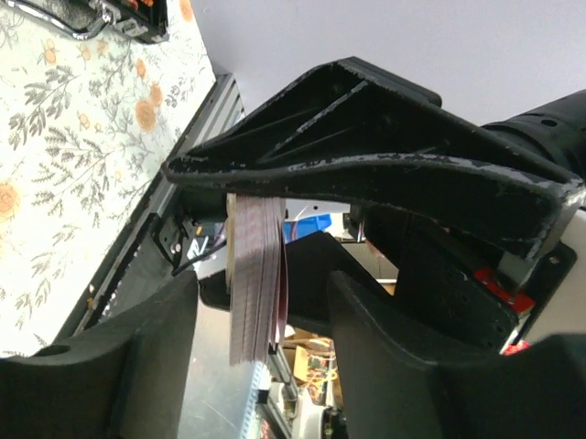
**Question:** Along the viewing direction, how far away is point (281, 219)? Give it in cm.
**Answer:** ~14.4 cm

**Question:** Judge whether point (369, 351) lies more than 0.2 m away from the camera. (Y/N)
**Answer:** N

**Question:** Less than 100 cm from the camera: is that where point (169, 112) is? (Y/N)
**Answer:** Y

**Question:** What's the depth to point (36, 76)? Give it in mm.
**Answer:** ~321 mm

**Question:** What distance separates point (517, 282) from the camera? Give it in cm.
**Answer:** ~13.1 cm

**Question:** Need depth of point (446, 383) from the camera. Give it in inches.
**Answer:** ~2.1 in

